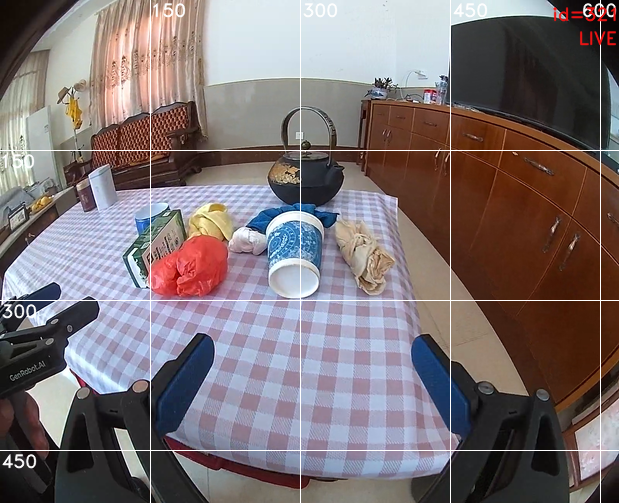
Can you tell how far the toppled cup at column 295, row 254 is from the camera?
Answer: approximately 9.3 in
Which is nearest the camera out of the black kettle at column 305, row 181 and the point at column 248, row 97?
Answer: the black kettle at column 305, row 181
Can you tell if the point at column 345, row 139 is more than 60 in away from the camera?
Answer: yes
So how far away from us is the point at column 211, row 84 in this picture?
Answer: approximately 72.7 in
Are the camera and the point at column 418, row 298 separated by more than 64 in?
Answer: no
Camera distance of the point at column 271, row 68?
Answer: approximately 72.0 in
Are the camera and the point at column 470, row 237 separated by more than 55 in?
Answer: no
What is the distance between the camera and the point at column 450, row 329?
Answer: approximately 30.2 in
